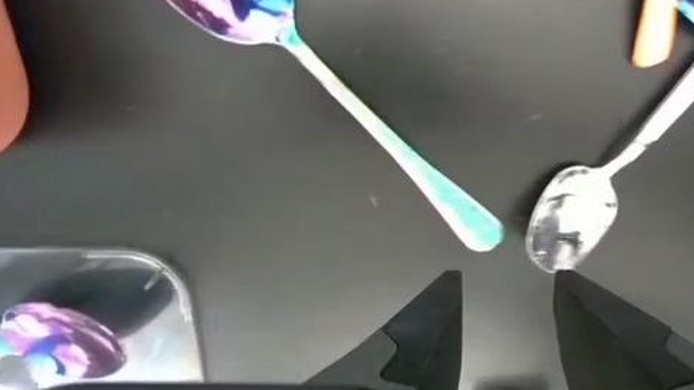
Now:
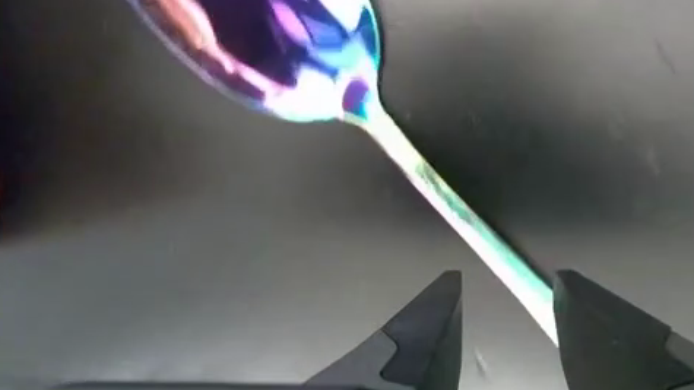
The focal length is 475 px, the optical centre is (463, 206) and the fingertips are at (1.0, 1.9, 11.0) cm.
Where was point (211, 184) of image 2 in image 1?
[185, 95]
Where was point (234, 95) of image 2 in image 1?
[205, 27]
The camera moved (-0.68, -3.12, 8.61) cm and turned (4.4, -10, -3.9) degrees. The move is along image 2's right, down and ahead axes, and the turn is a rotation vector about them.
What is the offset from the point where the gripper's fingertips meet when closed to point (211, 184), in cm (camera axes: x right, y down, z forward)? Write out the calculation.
Match in image 1: (185, 95)
Lens distortion: small
Without the rotation = (185, 95) rotated by (-4.4, 10, 3.9) degrees = (296, 126)
Parallax in x = 296 - 211 = 85 px
Pixels from centre = 296 - 463 = -167 px
Depth = (focal length × move right - pixels from centre × move ahead) / parallax = (475 × (-0.68) - (-167) × 8.61) / 85 = (-323 - (-1437.87)) / 85 = 1114.87 / 85 = 13.1 cm
Right of the camera = (x - centre x) × depth / focal length = (211 - 463) × 13.1 / 475 = -6.9 cm
Down from the camera = (y - centre y) × depth / focal length = (184 - 206) × 13.1 / 475 = -0.6 cm
Offset = (right, down, depth) - fingertips = (-6.9, -0.6, 13.1) - (1.0, 1.9, 11.0) = (-7.9, -2.5, 2.1) cm
Between the fingers? no
